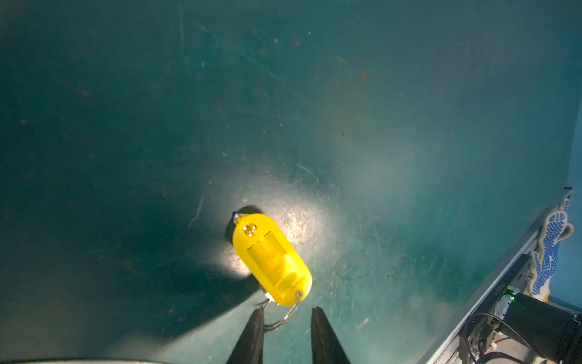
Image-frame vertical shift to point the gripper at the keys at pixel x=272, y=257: up
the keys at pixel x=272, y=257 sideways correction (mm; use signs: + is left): +5
